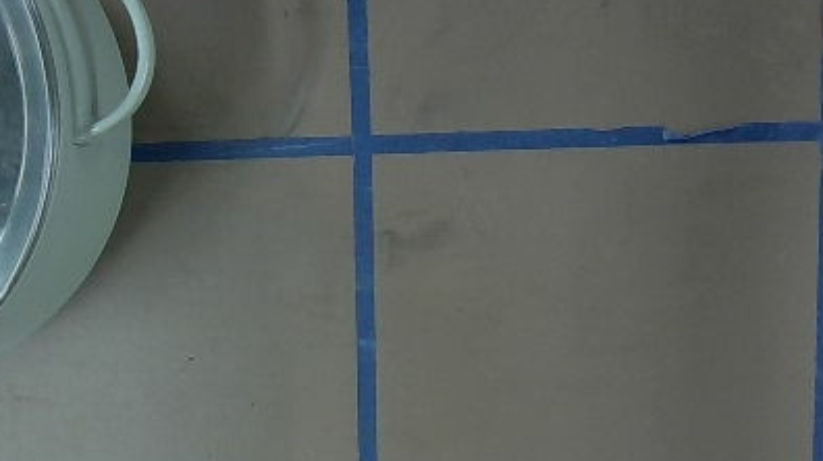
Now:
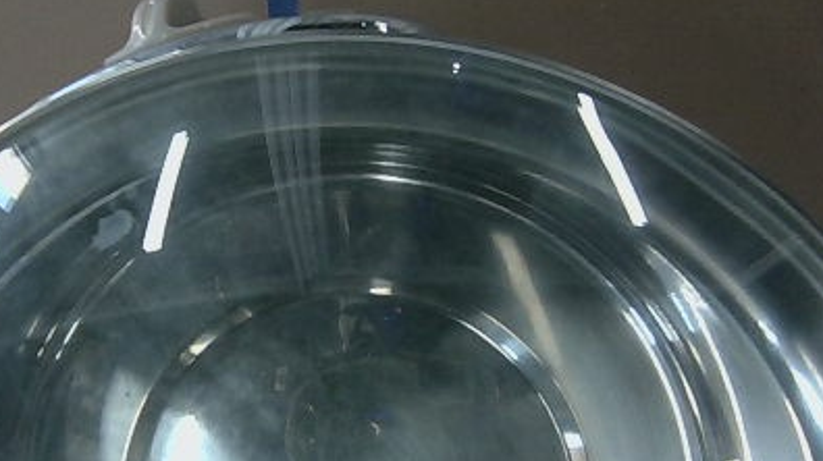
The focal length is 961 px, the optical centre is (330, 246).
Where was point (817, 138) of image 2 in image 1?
out of view
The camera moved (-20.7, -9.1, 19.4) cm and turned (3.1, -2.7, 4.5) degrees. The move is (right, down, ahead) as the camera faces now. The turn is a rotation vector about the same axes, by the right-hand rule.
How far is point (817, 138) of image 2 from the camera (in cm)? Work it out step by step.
Same point in image 1: out of view, so can't triangulate
Depth ≈ 30.1 cm
